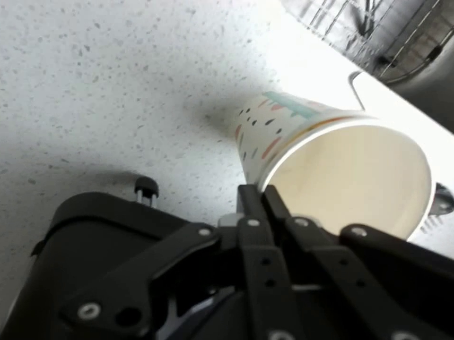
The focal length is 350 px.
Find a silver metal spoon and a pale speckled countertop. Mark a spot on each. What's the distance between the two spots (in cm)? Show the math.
Silver metal spoon: at (442, 200), depth ~ 30.8 cm
Pale speckled countertop: at (100, 95), depth ~ 25.9 cm
Offset across the image ~ 30.2 cm
Depth offset = 30.8 - 25.9 = 4.9 cm
Distance = sqrt(offset across the image**2 + depth offset**2) = sqrt(30.2**2 + 4.9**2) = 30.6 cm
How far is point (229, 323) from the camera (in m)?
0.083
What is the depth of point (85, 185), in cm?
29.1
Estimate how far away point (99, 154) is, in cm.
28.0
